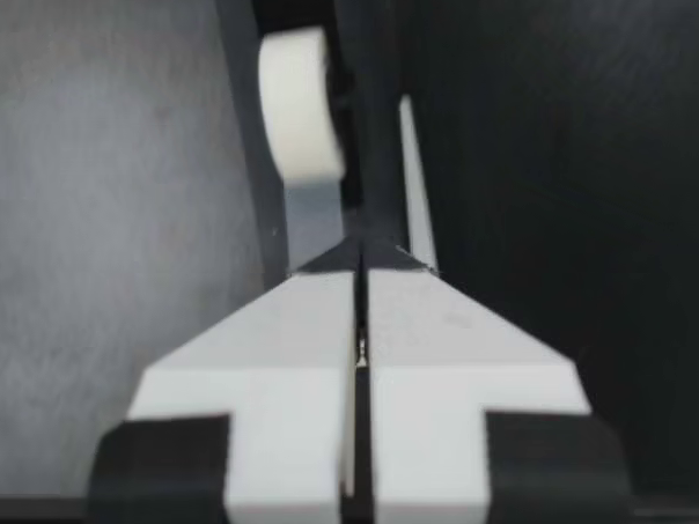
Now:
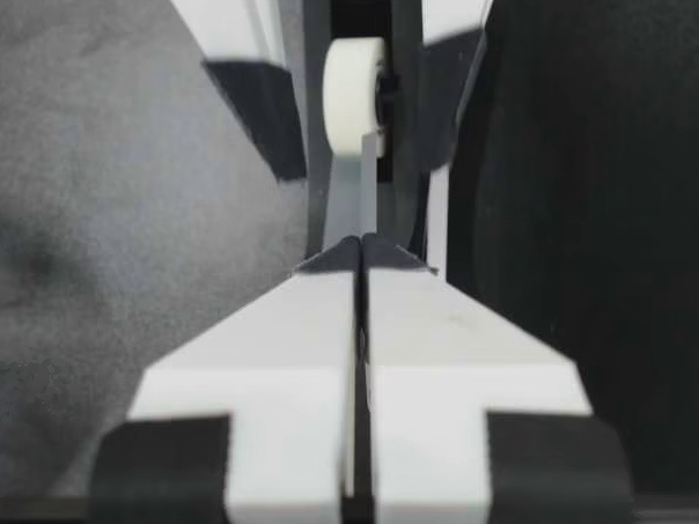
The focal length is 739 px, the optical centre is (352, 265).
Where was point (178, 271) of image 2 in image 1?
[87, 372]
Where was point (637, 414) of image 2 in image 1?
[687, 444]
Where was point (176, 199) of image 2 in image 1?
[70, 283]
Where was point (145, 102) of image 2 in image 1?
[11, 169]
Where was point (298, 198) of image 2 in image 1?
[226, 255]
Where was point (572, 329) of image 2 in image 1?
[590, 355]
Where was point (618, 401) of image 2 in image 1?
[662, 433]
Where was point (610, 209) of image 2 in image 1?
[607, 205]
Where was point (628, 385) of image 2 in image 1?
[671, 411]
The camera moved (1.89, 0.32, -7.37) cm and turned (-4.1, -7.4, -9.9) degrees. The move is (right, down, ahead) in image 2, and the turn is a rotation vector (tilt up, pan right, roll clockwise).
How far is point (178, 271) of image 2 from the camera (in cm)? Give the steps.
Match in image 1: (87, 372)
Lens distortion: small
Without the rotation = (87, 372) rotated by (4.1, 7.4, 9.9) degrees = (182, 279)
Parallax in y = 279 − 271 = 8 px, too small to triangulate
Estimated depth ≈ 40.1 cm
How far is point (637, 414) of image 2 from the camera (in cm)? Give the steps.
Match in image 1: (687, 444)
Lens distortion: small
Without the rotation = (687, 444) rotated by (4.1, 7.4, 9.9) degrees = (768, 465)
Parallax in x = 768 − 637 = 131 px
Pixels from centre = 768 − 352 = 416 px
Depth = (focal length × move right − pixels from centre × move ahead) ÷ parallax = (739 × 1.89 − 416 × (-7.37)) ÷ 131 = (1396.71 − (-3065.92)) ÷ 131 = 4462.63 ÷ 131 = 34.1 cm
